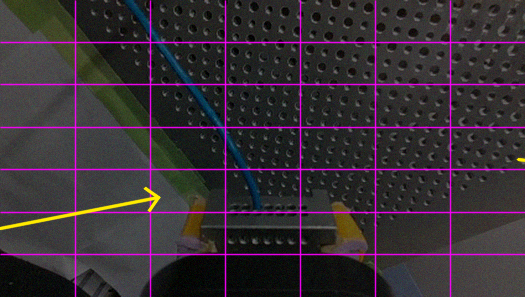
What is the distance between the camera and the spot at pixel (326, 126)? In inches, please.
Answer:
15.1 inches
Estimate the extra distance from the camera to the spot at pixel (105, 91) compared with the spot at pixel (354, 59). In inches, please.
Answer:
2.3 inches
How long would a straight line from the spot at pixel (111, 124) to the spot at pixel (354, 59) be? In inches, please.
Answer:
10.9 inches
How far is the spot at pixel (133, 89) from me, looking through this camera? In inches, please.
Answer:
15.7 inches
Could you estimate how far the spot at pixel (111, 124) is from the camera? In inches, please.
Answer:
16.9 inches
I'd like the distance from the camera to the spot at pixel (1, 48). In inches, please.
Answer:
15.9 inches
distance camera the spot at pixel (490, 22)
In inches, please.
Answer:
12.2 inches
